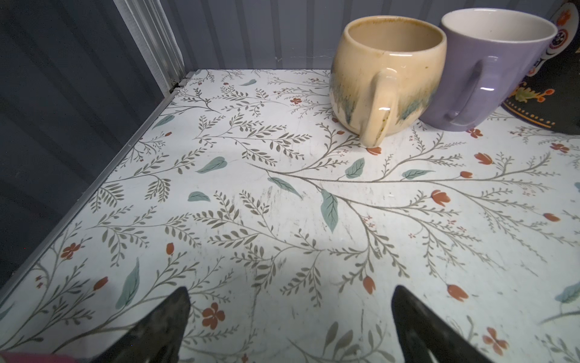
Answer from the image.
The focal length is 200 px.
Range to the point at (143, 164) in millimeters? Tell me briefly.
Answer: Depth: 227 millimetres.
Check which of the point at (105, 68) and the point at (236, 146) is farther from the camera. Answer in a sentence.
Answer: The point at (105, 68) is farther.
What's the straight distance from the point at (359, 203) over to the point at (236, 146) in millimeters? Tell me briefly.
Answer: approx 146 millimetres
Less than 500 millimetres between the lens and the point at (379, 36)? Answer yes or no.
Answer: Yes.
Depth estimate for the point at (359, 203), please. In millimeters, please. Answer in a sentence.
Answer: Its depth is about 182 millimetres.
In this picture, how far from the camera is the point at (362, 314) in millimeters? Answer in a sentence.
Answer: That's 132 millimetres.
How far away does the point at (111, 59) sit from the point where this was shot in millimeters? Tell me briefly.
Answer: About 300 millimetres from the camera.
How much distance lies between the point at (362, 314) and the point at (379, 36), point to point in millimeters? Tell me briefly.
Answer: About 247 millimetres apart.
